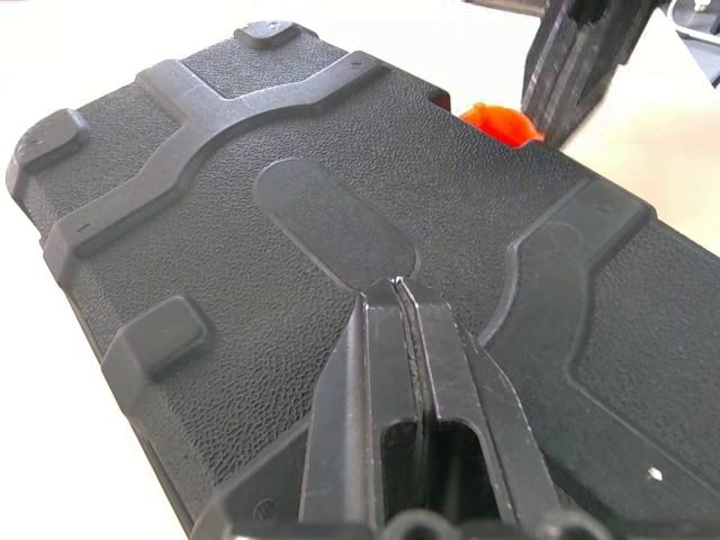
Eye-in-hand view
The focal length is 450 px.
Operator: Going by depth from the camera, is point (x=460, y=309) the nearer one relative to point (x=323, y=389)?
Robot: nope
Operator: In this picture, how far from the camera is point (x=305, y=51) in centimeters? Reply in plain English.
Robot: Estimated at 18.7 centimeters.
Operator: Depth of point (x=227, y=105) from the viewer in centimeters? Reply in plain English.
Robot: Point (x=227, y=105) sits about 16.8 centimeters away.
